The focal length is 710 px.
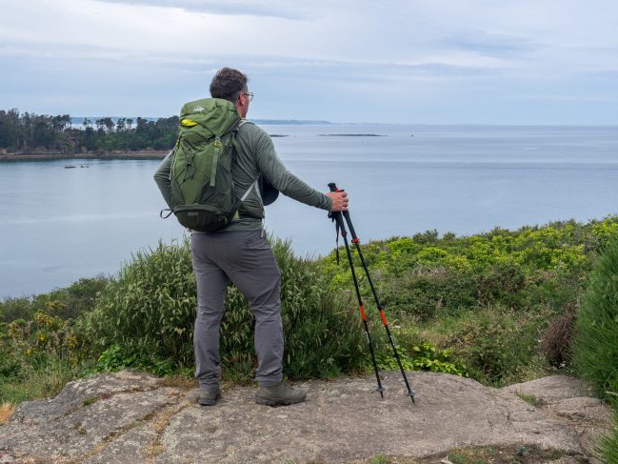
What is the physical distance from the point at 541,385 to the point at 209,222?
3273mm

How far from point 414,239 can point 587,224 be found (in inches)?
177

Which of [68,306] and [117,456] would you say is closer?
[117,456]

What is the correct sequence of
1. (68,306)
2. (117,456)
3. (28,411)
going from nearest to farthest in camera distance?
(117,456) < (28,411) < (68,306)

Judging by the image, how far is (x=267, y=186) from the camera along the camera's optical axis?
504 centimetres

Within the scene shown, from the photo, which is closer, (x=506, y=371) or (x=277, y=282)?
(x=277, y=282)

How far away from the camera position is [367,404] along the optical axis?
5.14 metres

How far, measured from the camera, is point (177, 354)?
238 inches

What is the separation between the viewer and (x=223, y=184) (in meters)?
4.60

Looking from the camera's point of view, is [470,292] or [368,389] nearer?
[368,389]

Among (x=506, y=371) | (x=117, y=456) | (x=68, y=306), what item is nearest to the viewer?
(x=117, y=456)

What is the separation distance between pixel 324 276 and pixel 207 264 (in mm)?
1827

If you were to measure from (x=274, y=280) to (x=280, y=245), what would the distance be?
160 cm

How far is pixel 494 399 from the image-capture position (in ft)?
17.6

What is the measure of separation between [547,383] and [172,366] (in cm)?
318

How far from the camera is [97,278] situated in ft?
68.8

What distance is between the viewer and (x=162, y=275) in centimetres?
623

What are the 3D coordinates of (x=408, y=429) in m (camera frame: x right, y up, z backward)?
(0.66, -1.31, -4.73)

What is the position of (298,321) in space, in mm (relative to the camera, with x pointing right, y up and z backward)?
(-89, -755, -5980)

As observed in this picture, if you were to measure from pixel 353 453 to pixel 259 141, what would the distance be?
208cm

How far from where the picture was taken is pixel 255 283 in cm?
487

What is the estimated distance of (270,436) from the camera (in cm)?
457

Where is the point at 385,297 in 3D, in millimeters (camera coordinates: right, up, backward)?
(1202, -1038, -11215)
